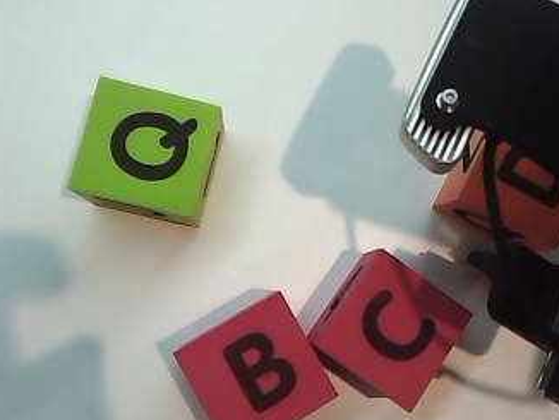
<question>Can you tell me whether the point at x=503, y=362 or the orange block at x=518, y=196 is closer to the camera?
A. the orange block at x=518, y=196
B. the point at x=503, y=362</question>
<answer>A. the orange block at x=518, y=196</answer>
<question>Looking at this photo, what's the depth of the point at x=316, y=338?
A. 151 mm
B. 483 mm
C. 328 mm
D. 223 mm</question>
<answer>C. 328 mm</answer>
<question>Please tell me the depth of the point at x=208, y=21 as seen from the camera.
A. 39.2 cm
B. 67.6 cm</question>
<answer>A. 39.2 cm</answer>
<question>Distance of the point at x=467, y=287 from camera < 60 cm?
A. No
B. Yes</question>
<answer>B. Yes</answer>
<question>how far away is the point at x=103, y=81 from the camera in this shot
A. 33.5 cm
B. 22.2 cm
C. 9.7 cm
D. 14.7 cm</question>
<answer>A. 33.5 cm</answer>
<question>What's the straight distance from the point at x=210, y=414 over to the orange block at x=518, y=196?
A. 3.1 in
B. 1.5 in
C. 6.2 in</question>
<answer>C. 6.2 in</answer>
